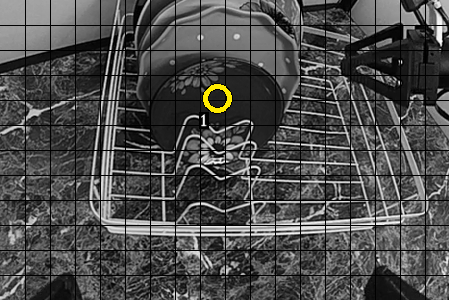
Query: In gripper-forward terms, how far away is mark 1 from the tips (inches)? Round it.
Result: 12 inches
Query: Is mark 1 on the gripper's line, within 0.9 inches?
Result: No
